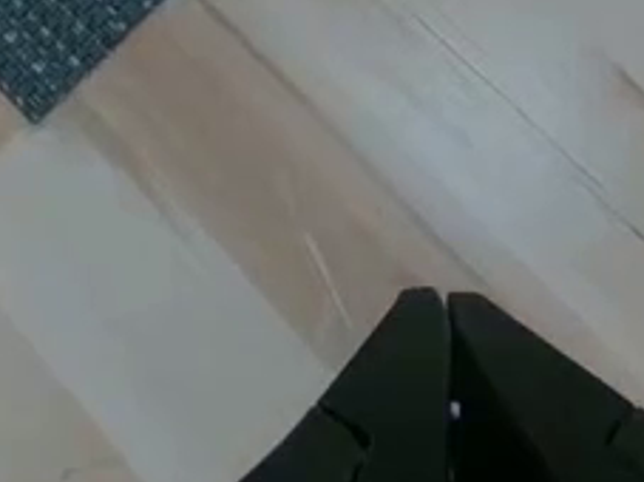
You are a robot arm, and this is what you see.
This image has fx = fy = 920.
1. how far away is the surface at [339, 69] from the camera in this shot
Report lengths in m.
Roughly 0.200 metres from the viewpoint.
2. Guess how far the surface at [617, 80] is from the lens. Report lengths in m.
The camera is 0.191 metres from the surface at [617, 80].
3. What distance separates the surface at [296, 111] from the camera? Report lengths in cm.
About 20.0 centimetres.
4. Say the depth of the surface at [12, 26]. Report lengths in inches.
The camera is 8.4 inches from the surface at [12, 26].
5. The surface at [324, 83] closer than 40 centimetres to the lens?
yes
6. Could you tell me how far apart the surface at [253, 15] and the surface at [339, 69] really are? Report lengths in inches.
Around 0.9 inches, point to point.
